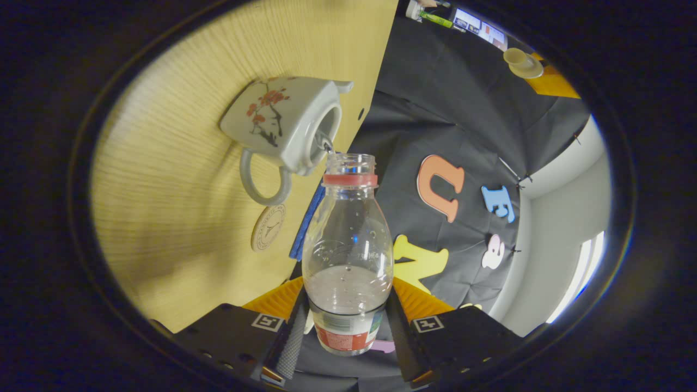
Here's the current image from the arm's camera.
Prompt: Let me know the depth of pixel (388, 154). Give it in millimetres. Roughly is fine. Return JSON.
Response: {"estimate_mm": 784}

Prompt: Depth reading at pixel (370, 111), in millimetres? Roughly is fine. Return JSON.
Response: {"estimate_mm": 830}

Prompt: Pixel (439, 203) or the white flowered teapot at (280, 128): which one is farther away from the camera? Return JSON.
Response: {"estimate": "pixel (439, 203)"}

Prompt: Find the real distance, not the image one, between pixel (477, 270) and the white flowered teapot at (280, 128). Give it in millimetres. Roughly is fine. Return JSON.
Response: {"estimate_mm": 1135}

